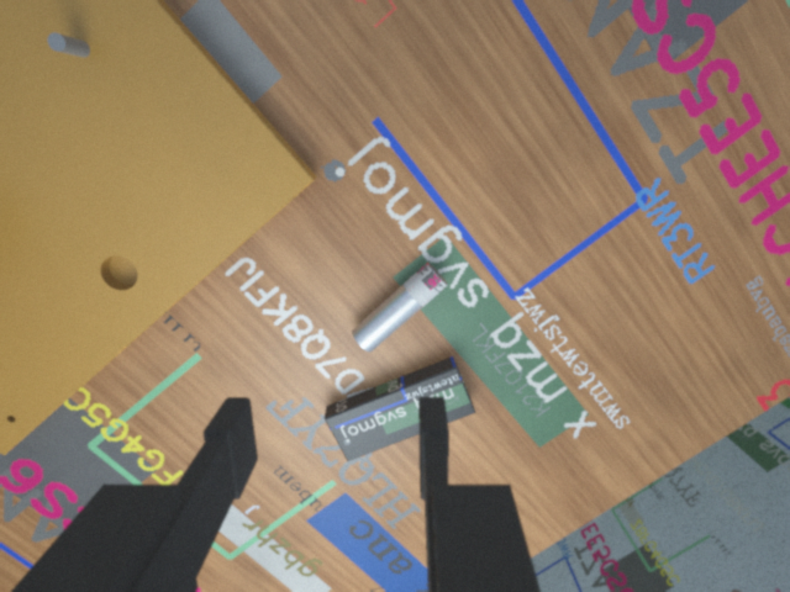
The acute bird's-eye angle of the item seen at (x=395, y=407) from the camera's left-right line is 23 deg.
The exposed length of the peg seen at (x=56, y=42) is 0.016 metres.
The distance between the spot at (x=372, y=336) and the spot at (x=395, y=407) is 0.041 metres.
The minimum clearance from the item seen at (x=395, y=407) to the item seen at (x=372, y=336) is 0.022 metres.
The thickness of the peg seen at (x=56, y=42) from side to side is 0.006 metres.
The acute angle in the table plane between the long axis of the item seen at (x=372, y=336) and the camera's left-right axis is 43 deg.
